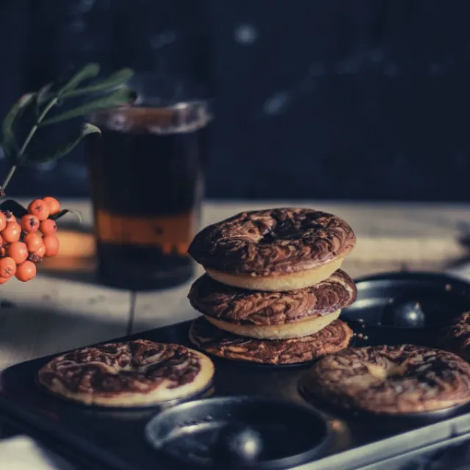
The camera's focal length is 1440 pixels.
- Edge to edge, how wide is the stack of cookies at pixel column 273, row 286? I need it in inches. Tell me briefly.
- Somewhere near 3.0 in.
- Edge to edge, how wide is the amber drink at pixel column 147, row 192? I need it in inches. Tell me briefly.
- Somewhere near 2.5 in.
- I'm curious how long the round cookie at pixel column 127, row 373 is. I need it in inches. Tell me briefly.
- Maybe 3.0 in.
